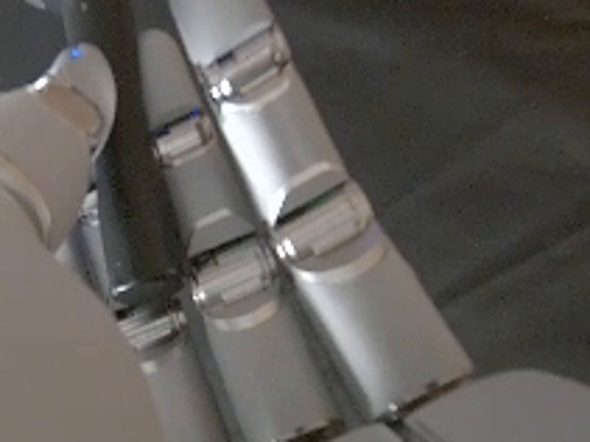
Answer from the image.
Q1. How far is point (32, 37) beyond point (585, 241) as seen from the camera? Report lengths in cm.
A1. 28.7

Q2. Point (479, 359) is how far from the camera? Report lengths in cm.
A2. 54.1

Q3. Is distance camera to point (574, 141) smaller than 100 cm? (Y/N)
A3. Y

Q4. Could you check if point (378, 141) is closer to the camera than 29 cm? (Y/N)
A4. N

